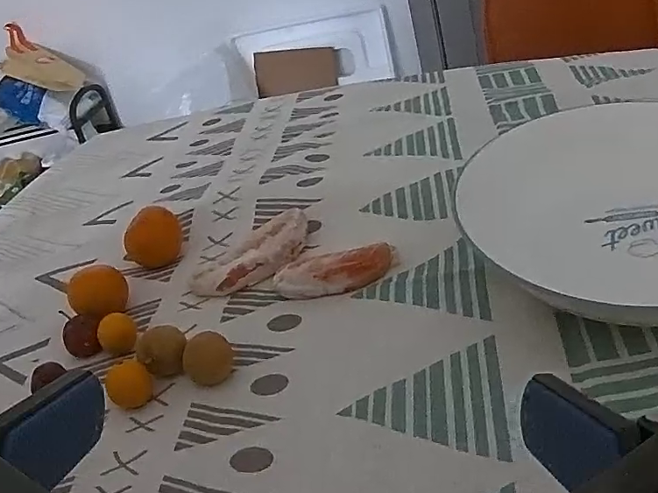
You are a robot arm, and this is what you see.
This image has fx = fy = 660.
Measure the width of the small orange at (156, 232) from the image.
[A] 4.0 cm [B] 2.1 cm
A
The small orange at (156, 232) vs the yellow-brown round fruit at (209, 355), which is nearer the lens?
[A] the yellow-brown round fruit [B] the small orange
A
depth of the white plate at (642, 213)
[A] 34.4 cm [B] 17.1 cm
A
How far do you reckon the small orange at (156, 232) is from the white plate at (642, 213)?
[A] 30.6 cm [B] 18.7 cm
A
